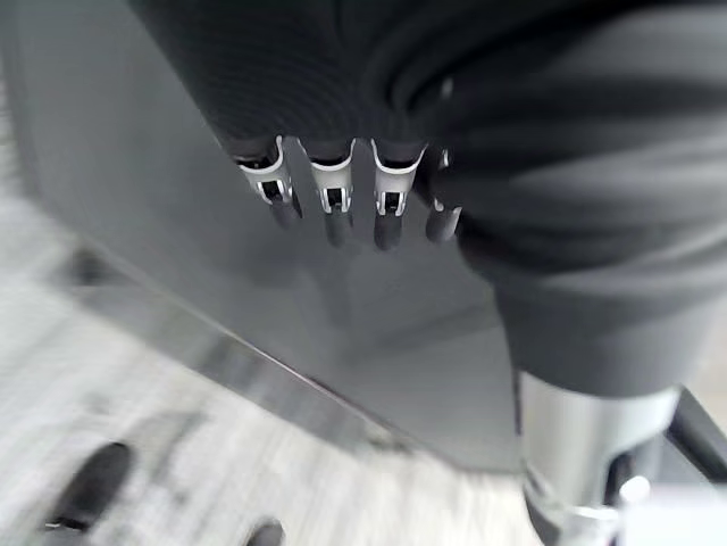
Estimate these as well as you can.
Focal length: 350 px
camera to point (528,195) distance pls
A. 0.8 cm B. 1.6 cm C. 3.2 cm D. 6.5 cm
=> D
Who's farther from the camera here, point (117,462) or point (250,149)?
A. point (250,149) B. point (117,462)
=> B
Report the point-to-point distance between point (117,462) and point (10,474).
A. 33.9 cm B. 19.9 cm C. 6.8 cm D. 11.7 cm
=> D
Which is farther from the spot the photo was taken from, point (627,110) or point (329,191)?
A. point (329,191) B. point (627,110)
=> A
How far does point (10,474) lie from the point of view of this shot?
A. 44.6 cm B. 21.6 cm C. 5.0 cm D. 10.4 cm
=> A
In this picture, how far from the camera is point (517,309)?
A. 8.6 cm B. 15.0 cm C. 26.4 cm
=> A
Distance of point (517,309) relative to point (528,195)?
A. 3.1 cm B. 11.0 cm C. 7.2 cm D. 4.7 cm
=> A
